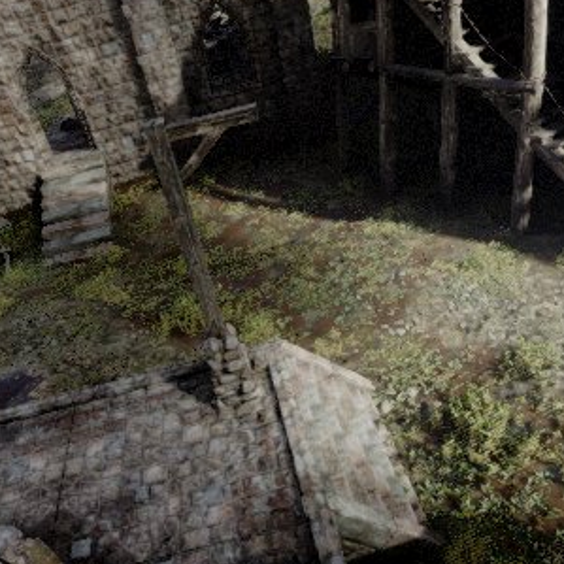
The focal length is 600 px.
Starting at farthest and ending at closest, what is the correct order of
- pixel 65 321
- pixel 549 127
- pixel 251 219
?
pixel 251 219, pixel 65 321, pixel 549 127

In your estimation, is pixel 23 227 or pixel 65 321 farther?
pixel 23 227

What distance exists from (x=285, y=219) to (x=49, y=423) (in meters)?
11.3

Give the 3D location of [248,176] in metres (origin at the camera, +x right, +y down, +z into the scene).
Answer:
(-1.33, -3.95, 22.97)

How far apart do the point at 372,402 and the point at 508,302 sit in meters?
4.24

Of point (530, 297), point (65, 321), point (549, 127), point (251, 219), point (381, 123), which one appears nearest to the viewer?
point (530, 297)

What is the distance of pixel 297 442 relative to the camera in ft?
29.9

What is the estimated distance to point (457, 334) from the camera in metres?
12.9

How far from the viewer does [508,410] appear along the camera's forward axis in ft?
36.3

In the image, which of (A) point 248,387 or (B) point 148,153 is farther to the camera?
(B) point 148,153

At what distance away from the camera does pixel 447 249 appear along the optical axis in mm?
16041

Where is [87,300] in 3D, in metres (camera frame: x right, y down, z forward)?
(-5.71, 0.58, 17.37)

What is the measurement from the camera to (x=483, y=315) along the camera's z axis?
531 inches

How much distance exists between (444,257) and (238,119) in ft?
29.5

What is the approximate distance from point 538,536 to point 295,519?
372 cm

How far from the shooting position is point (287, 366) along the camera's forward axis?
10.7 m

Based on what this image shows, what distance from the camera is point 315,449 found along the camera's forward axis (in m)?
9.23

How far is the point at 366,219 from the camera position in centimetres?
1824

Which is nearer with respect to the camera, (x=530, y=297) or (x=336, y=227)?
(x=530, y=297)

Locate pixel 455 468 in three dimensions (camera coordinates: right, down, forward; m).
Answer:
(2.88, 3.14, 10.13)

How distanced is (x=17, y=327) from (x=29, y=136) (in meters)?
9.10

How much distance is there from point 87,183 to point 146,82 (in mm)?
4294

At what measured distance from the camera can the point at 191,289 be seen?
16.8 m
